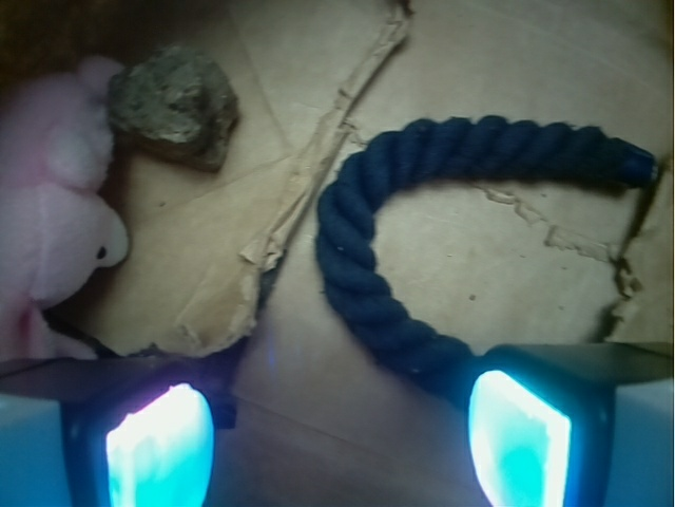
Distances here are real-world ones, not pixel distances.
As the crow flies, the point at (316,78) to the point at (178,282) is 8 cm.
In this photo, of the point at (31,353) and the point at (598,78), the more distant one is the point at (598,78).
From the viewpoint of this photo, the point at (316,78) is 11 cm away.
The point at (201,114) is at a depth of 9 cm.
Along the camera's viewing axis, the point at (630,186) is 10 cm out.
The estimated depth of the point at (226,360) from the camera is 11 cm.
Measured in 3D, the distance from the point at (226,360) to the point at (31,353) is 5 cm.
